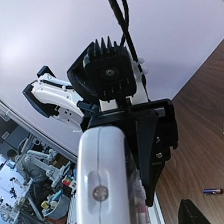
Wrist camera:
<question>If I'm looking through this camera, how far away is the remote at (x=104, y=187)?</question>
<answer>6.9 centimeters.</answer>
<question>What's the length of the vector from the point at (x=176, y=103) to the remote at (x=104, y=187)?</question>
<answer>68.3 centimeters.</answer>
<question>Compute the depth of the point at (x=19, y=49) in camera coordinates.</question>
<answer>74.1 centimeters.</answer>
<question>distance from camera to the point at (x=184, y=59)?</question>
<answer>75.4 centimeters.</answer>
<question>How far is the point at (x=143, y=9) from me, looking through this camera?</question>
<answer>69.1 centimeters.</answer>
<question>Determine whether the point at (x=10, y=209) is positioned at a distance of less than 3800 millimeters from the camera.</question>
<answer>Yes.</answer>
